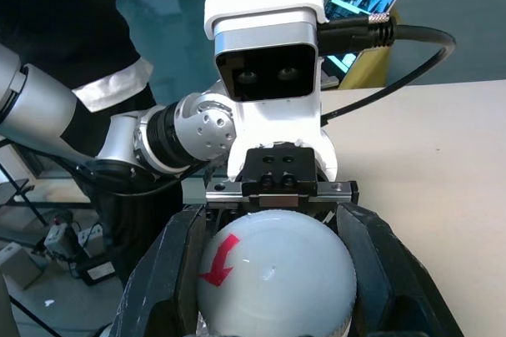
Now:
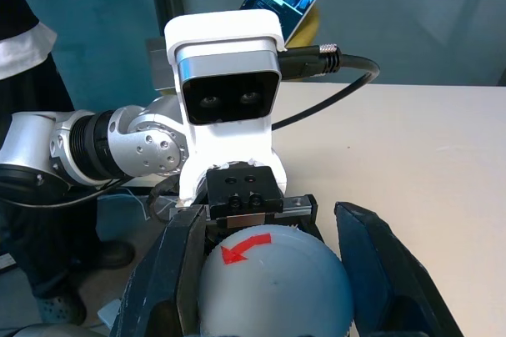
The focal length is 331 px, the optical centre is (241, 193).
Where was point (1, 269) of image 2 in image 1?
[102, 276]
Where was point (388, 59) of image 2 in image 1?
[491, 64]
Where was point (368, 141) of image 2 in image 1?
[461, 142]
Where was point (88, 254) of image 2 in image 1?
hidden
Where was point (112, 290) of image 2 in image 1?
hidden
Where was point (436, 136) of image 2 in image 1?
out of view
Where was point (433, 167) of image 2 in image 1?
out of view
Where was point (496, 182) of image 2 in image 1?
out of view
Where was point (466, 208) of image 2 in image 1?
out of view
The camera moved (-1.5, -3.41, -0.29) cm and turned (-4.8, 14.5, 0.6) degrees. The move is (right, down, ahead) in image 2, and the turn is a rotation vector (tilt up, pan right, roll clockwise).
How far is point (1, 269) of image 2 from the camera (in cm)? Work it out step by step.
In image 1: (102, 276)
Lens distortion: small
With the camera's turn undone = (102, 276) rotated by (4.8, -14.5, -0.6) degrees = (-6, 260)
Disparity in y = 260 - 269 = -9 px, too small to triangulate
Depth ≈ 120.0 cm
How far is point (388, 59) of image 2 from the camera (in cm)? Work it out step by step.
In image 1: (491, 64)
Lens distortion: too large to triangulate
Depth ≈ 129.0 cm
